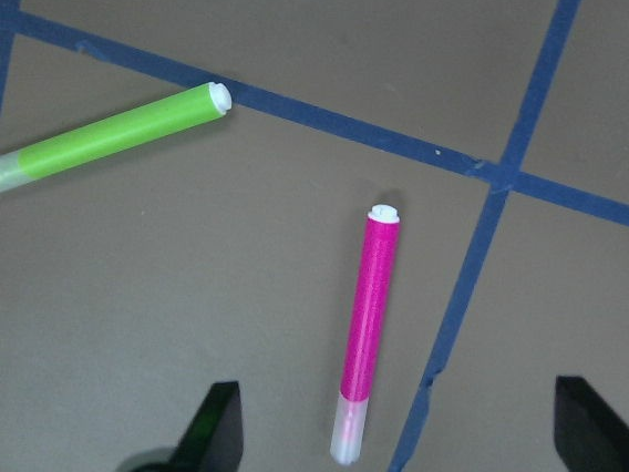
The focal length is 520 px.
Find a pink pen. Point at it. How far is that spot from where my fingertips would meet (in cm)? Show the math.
Where the fingertips would meet: pixel (394, 391), depth ≈ 16.0 cm
Pink pen: pixel (382, 223), depth ≈ 23.6 cm
Forward = object depth − fingertip depth = 23.6 − 16.0 = 7.6 cm
Right of the fingertips ≈ 0.0 cm
Down from the fingertips ≈ -5.0 cm
Straight-line distance = √(forward² + right² + down²) = √(7.6² + 0.0² + (-5.0)²) = 9.1 cm
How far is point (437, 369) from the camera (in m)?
0.26
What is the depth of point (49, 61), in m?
0.23
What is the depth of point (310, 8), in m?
0.23
